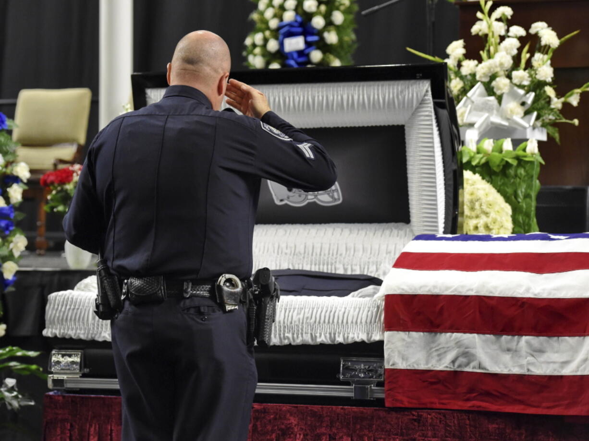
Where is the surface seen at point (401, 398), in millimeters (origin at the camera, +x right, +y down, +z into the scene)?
(265, 440, 3859)

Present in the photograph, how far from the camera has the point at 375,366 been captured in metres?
4.01

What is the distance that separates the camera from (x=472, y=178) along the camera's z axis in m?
5.96

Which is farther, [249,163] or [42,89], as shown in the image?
[42,89]

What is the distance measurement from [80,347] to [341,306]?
793 millimetres

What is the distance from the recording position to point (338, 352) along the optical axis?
13.5 feet

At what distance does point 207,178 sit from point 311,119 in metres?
2.45

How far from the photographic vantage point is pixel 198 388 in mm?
3135

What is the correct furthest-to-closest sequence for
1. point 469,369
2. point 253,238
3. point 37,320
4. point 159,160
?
1. point 37,320
2. point 253,238
3. point 469,369
4. point 159,160

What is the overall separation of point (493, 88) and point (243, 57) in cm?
610

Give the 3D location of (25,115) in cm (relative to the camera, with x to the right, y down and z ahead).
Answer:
(-218, -85, 1266)

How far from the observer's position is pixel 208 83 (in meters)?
3.40

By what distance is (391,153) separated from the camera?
5.85 metres

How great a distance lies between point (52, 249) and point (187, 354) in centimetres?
928

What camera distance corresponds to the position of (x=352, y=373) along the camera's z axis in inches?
159

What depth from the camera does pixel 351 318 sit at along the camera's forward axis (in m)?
4.05

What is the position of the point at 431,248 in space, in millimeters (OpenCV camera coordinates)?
(380, 77, 4324)

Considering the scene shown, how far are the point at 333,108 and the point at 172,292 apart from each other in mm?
2378

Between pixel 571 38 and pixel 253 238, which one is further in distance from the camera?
pixel 571 38

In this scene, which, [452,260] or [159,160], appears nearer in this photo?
[159,160]

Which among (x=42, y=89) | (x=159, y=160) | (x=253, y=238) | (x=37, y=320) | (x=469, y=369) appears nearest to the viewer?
(x=159, y=160)

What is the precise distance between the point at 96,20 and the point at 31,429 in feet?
28.0

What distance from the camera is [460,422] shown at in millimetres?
3795
